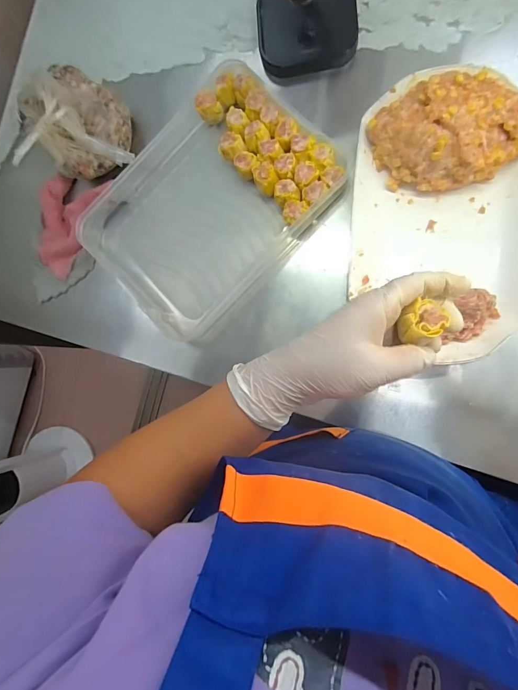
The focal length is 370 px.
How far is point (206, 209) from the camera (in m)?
0.452
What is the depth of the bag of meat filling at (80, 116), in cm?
48.1
